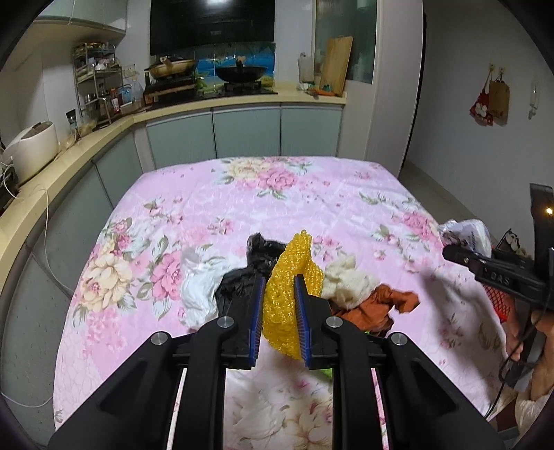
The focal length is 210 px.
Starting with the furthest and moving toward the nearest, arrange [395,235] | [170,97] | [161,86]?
[170,97] → [161,86] → [395,235]

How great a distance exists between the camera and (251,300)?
0.289ft

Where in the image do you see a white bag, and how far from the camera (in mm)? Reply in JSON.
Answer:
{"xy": [200, 287], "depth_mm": 209}

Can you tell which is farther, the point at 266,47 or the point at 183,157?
the point at 266,47

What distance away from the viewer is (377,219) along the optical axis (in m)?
0.346

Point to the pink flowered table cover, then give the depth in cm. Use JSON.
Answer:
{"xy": [242, 207], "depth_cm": 36.2}

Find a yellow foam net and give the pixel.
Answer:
(285,297)

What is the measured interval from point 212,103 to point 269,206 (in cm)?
85.9

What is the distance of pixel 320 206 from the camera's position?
1.209ft

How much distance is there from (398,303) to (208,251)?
24.2 centimetres

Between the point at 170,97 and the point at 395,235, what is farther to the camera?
the point at 170,97

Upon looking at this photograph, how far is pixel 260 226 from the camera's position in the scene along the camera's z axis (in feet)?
1.077

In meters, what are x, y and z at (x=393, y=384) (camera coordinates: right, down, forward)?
(0.036, 0.048, 0.046)

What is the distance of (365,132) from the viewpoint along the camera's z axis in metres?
0.953

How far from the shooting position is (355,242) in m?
0.308

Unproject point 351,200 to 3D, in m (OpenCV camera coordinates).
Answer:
(0.142, -0.056, 0.386)

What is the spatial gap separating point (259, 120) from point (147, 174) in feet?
2.508

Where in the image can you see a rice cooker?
(33,145)

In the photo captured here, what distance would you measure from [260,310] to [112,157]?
939mm

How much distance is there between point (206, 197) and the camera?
1.241ft

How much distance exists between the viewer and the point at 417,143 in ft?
6.323
